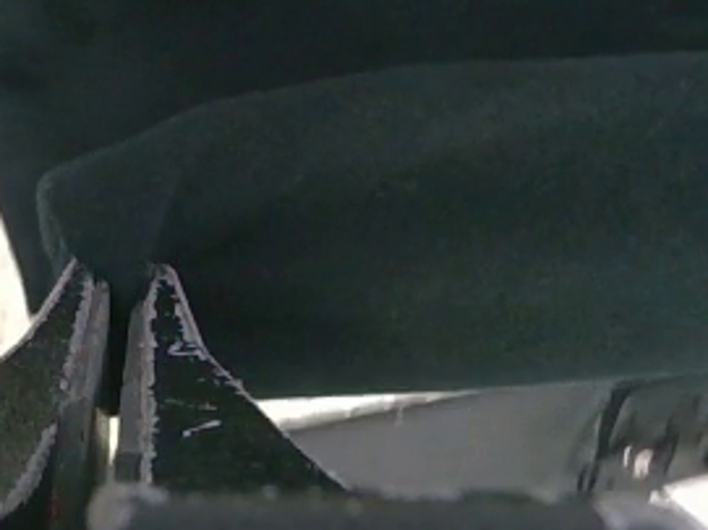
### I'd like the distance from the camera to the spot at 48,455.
7.8 cm

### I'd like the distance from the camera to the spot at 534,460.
50.8 cm

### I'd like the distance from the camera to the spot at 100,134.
29.5 cm

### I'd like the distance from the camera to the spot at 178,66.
29.9 cm

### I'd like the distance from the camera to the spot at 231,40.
30.4 cm

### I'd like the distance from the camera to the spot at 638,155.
18.5 cm

